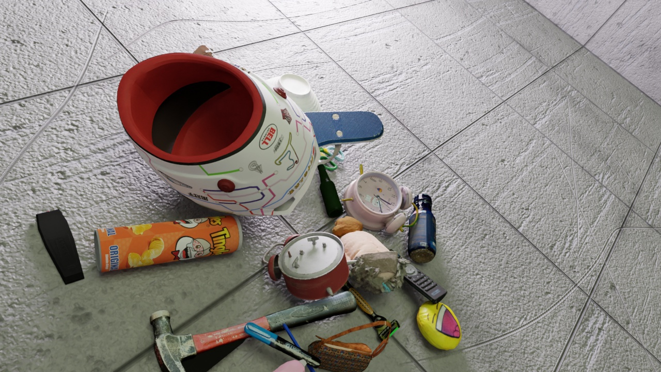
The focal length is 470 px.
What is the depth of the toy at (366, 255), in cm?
86.0
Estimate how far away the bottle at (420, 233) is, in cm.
98.6
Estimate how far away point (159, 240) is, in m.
0.706
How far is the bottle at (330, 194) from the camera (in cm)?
96.4
